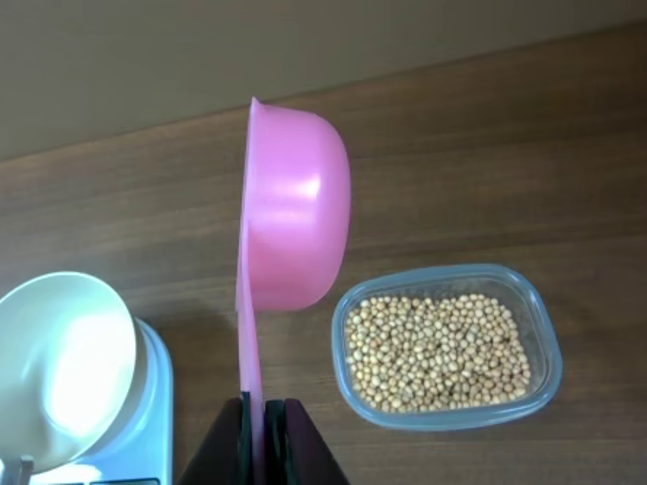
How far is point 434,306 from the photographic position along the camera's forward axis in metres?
0.411

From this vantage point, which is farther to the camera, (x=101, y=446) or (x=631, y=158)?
(x=631, y=158)

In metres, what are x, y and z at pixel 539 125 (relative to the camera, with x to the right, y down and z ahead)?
(0.227, -0.124, 0.533)

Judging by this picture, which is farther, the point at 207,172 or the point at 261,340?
the point at 207,172

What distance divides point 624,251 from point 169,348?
43.8cm

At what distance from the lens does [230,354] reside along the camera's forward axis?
455 mm

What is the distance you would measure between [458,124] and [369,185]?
123 millimetres

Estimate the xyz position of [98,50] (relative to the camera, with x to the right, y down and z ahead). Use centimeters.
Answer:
(-24.8, -21.3, 49.4)

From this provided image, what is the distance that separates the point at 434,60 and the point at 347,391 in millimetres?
418

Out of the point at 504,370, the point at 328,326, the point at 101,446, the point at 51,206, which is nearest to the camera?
the point at 101,446

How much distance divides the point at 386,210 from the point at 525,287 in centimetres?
17.0

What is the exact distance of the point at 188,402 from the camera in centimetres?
43.7

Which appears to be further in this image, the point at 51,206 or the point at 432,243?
the point at 51,206

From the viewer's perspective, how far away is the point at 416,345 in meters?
0.388

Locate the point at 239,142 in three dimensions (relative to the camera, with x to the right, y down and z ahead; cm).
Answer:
(-10.4, -12.3, 57.3)

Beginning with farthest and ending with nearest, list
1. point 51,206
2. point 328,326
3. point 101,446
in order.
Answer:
1. point 51,206
2. point 328,326
3. point 101,446

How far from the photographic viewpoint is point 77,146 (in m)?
0.607

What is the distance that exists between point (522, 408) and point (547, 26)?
44.0cm

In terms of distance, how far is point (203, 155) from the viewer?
1.879 feet

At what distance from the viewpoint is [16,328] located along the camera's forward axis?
405 mm

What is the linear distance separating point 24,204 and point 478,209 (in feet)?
1.809

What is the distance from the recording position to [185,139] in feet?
1.927

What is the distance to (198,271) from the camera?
0.500 m
